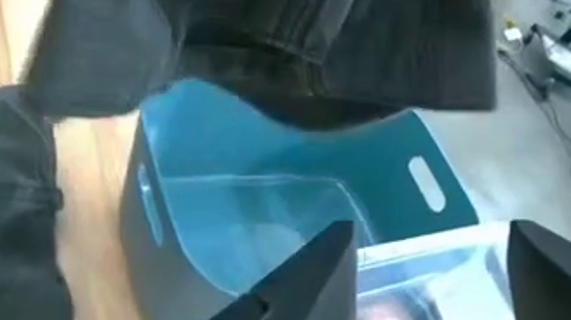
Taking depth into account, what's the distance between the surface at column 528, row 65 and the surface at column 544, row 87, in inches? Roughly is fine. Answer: Around 9in.
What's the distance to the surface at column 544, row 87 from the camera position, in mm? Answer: Its depth is about 3234mm.
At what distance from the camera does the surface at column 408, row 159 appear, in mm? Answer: About 548mm from the camera.
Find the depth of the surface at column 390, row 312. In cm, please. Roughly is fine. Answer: About 47cm.
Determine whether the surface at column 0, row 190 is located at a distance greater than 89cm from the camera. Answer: No
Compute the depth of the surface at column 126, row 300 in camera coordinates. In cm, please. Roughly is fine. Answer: Roughly 44cm from the viewpoint.
